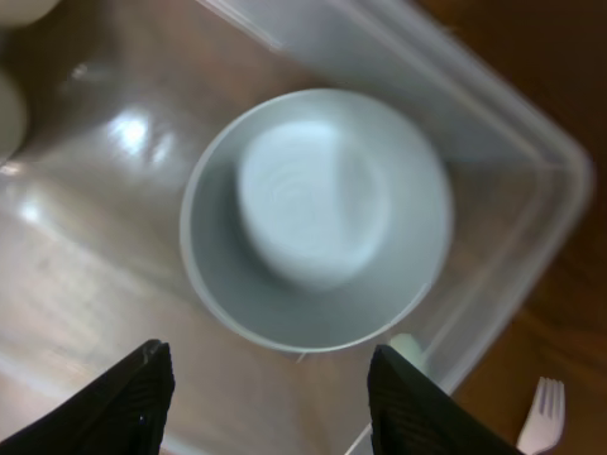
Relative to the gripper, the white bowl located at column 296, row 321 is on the right.
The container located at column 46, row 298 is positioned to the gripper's left.
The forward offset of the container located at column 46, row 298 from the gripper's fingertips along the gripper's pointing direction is 0.135 m.
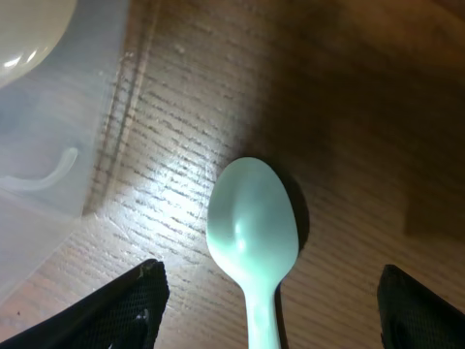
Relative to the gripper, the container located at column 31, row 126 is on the left.
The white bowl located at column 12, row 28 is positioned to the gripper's left.
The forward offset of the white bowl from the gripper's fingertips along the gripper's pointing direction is 0.038 m.
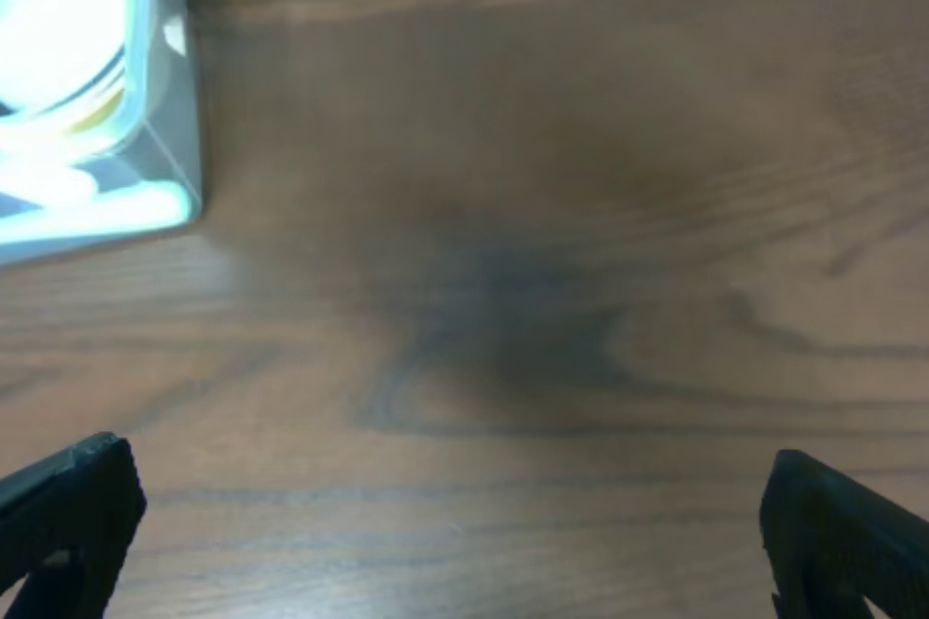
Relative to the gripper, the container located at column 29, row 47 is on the left.
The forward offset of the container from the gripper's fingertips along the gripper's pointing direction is 0.276 m.
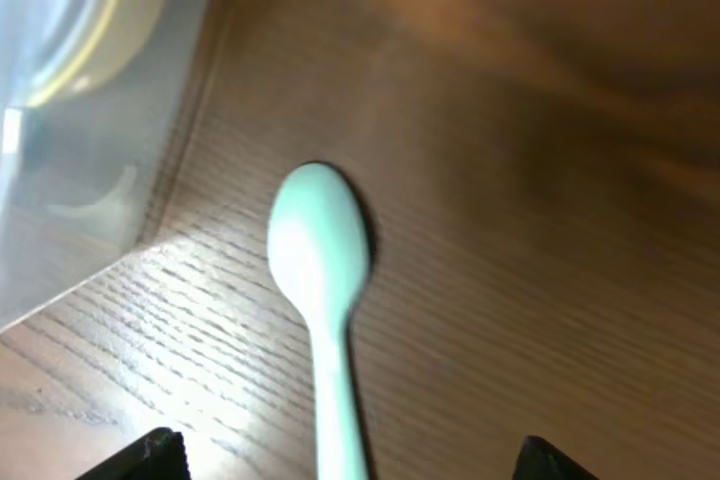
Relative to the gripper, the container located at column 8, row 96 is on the left.
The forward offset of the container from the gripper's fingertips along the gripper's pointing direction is 0.121 m.
